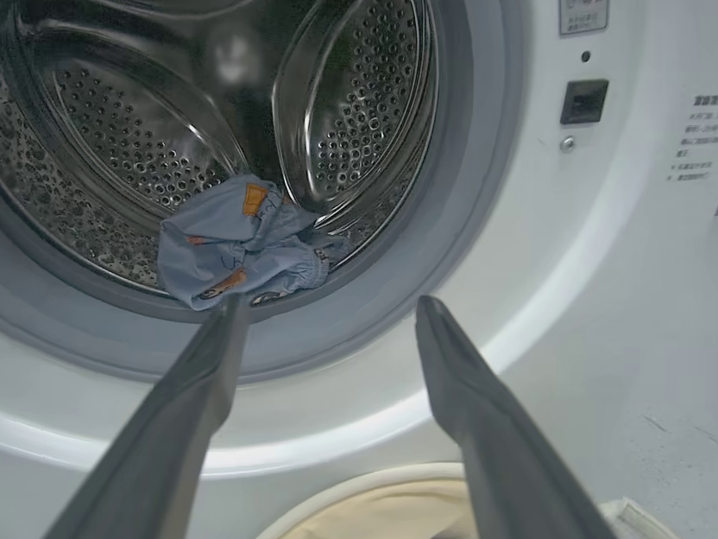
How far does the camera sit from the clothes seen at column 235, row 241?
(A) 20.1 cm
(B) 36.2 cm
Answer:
(B) 36.2 cm
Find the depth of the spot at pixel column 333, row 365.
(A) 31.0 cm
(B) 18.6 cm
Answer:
(A) 31.0 cm
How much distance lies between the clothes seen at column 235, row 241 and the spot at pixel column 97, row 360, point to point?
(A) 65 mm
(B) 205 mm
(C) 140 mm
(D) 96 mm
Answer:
(C) 140 mm
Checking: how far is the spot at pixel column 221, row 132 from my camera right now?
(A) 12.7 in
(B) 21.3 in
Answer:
(B) 21.3 in
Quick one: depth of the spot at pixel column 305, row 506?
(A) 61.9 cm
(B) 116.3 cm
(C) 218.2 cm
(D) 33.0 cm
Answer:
(D) 33.0 cm
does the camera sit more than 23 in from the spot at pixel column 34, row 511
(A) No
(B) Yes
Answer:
(A) No
